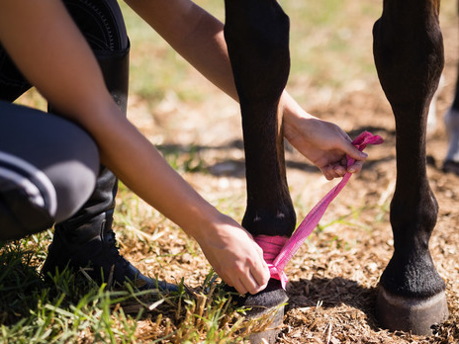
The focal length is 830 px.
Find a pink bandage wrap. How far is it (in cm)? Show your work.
Position in the image: (307, 226)
Opposite edges: (269, 268), (374, 135)
Size in the image = √((374 - 269)² + (268 - 135)²) = 169 px
Physical size ≈ 28.2 cm
Distance from the camera = focal length · physical size / size in the image = 830 · 28.2 / 169 = 138.5 cm
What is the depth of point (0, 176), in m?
1.120
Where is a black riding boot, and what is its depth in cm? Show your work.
Position in the image: (99, 211)
Opposite edges: (95, 280), (113, 52)
Size in the image = √((113 - 95)² + (280 - 52)²) = 229 px
Physical size ≈ 39.9 cm
Distance from the camera = focal length · physical size / size in the image = 830 · 39.9 / 229 = 144.6 cm
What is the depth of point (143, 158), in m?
1.219
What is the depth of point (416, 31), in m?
1.318
